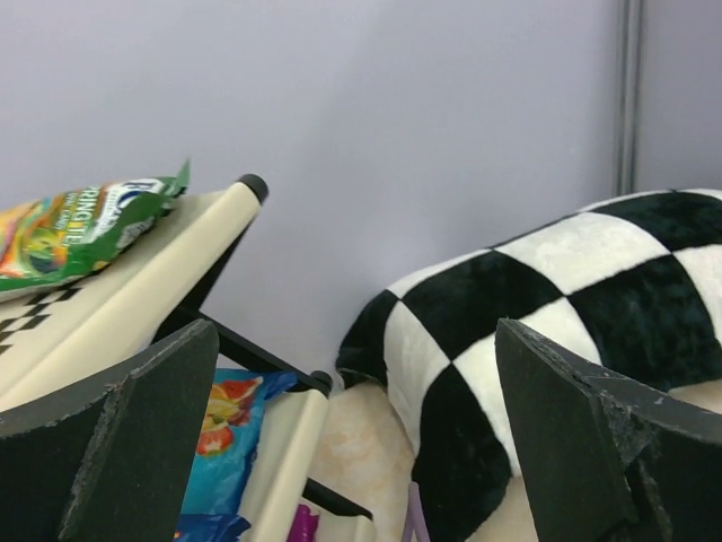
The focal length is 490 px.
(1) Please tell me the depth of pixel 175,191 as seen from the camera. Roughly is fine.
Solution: 12 inches.
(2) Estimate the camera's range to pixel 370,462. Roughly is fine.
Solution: 25 inches.
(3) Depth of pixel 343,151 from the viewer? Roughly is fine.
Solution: 27 inches.
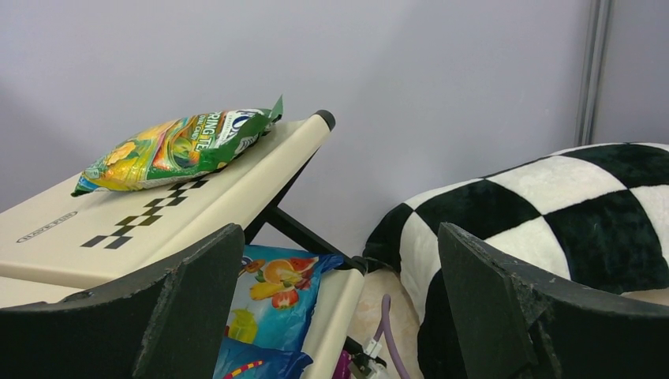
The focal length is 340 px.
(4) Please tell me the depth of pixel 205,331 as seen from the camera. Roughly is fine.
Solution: 4 inches.
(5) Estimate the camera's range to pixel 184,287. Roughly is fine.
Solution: 4 inches.
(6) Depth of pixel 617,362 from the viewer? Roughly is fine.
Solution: 2 inches.
